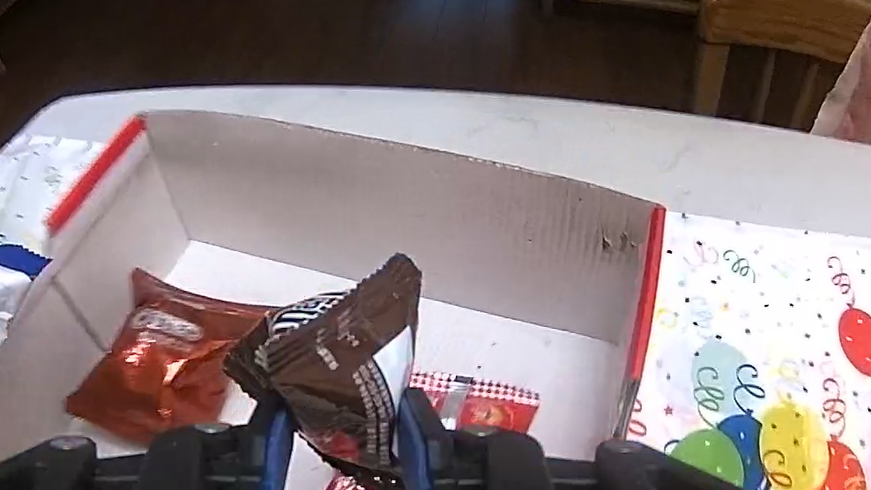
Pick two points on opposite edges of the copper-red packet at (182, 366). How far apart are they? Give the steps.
True size ≈ 6.5 cm
Endpoints: (118, 333), (229, 391)
Apparent size = √((229 - 118)² + (391 - 333)²) = 125 px
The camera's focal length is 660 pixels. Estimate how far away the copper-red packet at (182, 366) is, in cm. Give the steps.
Distance from the camera = focal length × true size / apparent size = 660 × 6.5 / 125 = 34.3 cm
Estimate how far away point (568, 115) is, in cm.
46.8
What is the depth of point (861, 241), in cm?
34.1
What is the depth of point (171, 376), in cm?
31.5
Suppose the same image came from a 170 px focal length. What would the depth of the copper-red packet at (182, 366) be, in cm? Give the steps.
Distance from the camera = focal length × true size / apparent size = 170 × 6.5 / 125 = 8.8 cm
